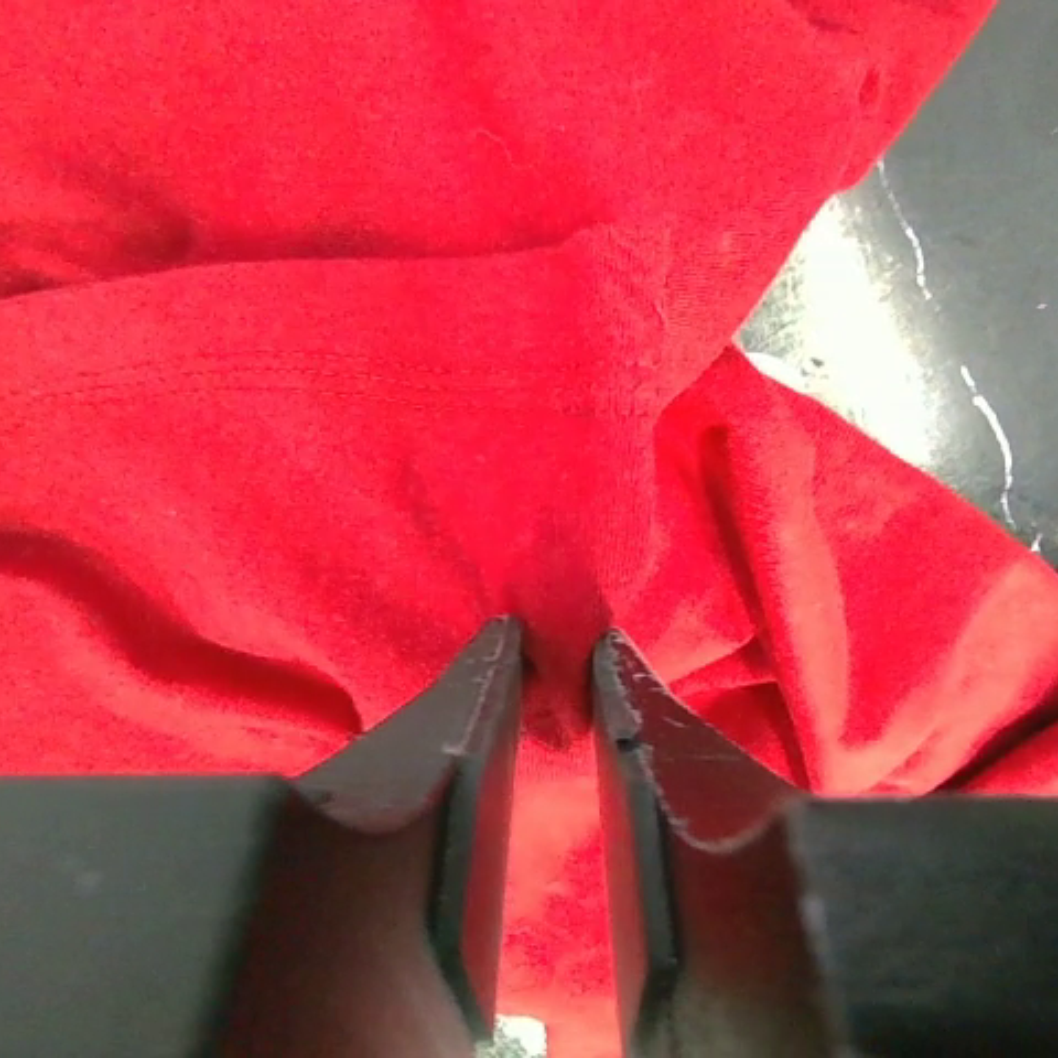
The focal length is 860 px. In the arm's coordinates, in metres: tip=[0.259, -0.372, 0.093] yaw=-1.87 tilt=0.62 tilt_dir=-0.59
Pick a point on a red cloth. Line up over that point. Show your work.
Red cloth: at (395, 380)
Spot straight below the gripper: (500, 532)
Gap right in the picture ≈ -0.026 m
Gap up in the picture ≈ 0.043 m
Picture right, in the arm's axes = (cos(yaw), sin(yaw)) = (cos(-1.87), sin(-1.87)) = (-0.295, -0.956)
Picture up, in the arm's axes = (-sin(yaw), cos(yaw)) = (0.956, -0.295)
Move = gap right · picture right + gap up · picture up = -0.026 · (-0.295, -0.956) + 0.043 · (0.956, -0.295) = (0.049, 0.012) m
Goal = tip + move = (0.259, -0.372) + (0.049, 0.012) = (0.308, -0.360) m
Distance to move = √(0.049² + 0.012²) = 0.050 m
Lined up to begin with (within 0.02 m)? 0.050 ≥ 0.02, so no
